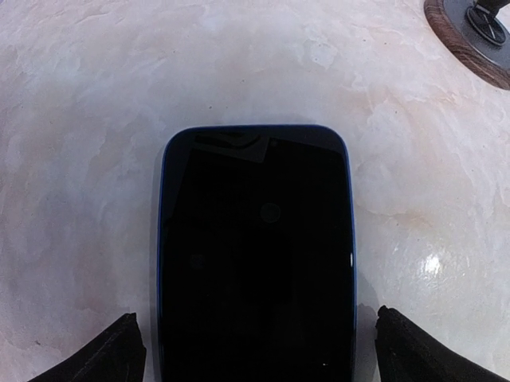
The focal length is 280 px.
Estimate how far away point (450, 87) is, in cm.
12.5
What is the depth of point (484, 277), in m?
0.098
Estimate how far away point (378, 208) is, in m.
0.108
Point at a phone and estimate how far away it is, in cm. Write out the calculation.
Position in the image: (257, 272)
Edge pixels: (158, 253), (354, 253)
Span in pixels = 354 - 158 = 196 px
True span ~ 7.0 cm
Depth = focal length * true span / span in pixels = 280 * 7.0 / 196 = 10.0 cm
